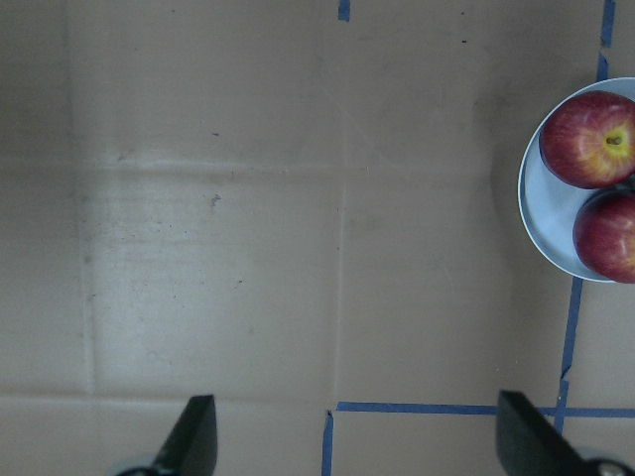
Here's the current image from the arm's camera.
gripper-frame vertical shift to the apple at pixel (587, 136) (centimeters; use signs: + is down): -11.4
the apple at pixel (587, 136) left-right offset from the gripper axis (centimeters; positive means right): 19.5
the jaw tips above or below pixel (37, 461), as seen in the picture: above
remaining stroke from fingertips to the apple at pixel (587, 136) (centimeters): 21.0
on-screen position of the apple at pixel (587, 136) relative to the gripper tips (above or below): above
